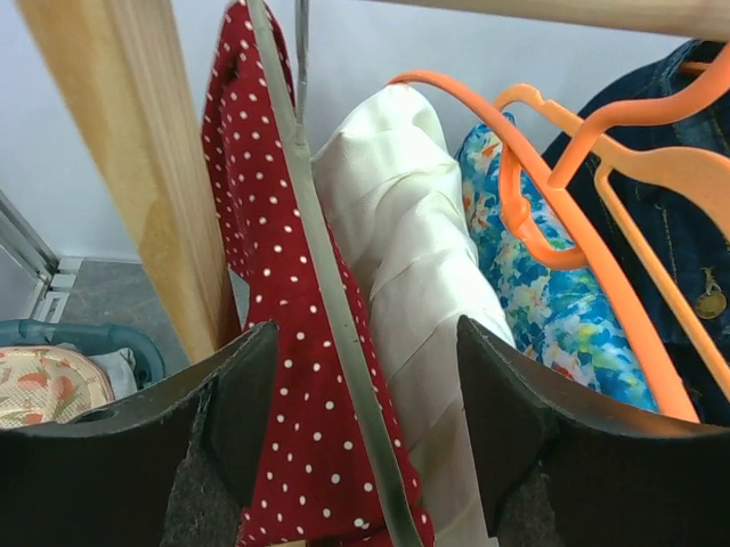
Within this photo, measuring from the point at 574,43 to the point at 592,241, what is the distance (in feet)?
1.161

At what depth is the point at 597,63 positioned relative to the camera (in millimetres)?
430

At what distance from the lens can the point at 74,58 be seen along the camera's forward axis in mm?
92

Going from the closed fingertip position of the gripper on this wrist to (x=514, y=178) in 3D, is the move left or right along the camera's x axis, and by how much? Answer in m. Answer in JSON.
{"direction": "right", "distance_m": 0.060}

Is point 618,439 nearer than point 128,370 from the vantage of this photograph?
Yes

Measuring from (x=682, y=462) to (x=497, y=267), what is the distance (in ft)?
0.999

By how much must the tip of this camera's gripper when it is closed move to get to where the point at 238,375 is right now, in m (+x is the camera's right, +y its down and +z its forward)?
(-0.030, 0.006, -0.041)

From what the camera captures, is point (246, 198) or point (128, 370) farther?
point (128, 370)

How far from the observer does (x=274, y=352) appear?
0.146 m

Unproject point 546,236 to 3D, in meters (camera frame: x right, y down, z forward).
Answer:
(0.121, -0.027, 0.308)

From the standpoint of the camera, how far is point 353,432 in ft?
0.535

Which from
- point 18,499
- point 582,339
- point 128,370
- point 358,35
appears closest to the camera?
point 18,499

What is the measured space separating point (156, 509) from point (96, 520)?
0.011 m

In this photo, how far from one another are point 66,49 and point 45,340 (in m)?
0.541

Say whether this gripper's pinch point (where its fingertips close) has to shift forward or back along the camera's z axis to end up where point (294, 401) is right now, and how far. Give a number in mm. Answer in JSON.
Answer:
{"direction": "forward", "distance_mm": 28}

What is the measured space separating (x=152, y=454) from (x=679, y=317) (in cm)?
24.0

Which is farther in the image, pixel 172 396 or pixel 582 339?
pixel 582 339

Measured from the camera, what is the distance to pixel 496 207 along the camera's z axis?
0.346 meters

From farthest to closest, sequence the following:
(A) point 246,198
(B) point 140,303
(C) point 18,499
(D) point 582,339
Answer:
(B) point 140,303 > (D) point 582,339 > (A) point 246,198 > (C) point 18,499

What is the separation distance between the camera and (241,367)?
0.360 ft

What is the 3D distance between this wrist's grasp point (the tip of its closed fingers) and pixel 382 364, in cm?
13.4

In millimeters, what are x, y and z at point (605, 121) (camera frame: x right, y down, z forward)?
(70, -46, 132)

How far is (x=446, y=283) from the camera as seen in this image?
0.792ft

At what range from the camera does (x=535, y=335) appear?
30.5cm

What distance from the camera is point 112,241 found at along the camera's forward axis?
0.644m

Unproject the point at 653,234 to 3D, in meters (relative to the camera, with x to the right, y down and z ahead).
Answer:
(0.177, -0.026, 0.278)

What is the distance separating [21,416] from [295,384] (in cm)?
42.2
